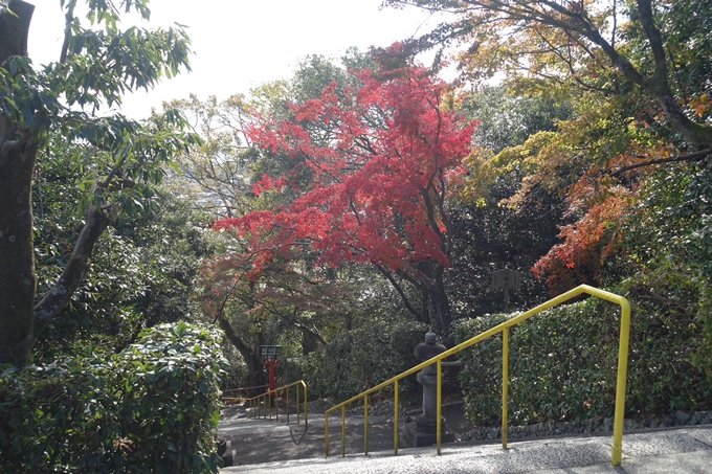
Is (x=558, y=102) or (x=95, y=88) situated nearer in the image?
(x=95, y=88)

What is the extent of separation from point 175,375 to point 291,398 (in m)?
17.7

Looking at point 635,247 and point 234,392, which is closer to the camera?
point 635,247

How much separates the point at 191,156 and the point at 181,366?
21.3m

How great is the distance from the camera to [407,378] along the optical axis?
1101cm

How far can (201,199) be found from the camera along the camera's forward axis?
2595 cm

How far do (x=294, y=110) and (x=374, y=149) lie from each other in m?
2.51

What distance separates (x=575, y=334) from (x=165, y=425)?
13.3 feet

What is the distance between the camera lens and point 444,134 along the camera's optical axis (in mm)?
10344

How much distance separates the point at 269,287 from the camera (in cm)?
1684

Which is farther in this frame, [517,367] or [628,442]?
[517,367]

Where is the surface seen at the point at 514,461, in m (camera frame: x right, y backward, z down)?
(1.00, -3.60, 1.42)

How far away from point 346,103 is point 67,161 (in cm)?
839

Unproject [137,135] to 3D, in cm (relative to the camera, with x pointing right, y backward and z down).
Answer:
(-169, -439, -78)

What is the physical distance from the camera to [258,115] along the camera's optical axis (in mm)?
16844

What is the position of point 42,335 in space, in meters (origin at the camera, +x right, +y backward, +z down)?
(-3.26, -5.91, 1.02)

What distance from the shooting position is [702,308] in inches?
165

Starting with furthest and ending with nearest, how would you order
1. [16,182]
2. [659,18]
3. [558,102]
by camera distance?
[558,102] → [659,18] → [16,182]

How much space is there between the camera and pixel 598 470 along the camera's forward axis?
3266 mm

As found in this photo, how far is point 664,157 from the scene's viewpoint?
7.03 metres

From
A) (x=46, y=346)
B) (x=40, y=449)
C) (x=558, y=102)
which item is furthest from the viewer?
(x=558, y=102)

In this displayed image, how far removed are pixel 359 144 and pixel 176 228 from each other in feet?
16.2

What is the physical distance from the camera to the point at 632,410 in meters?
5.22
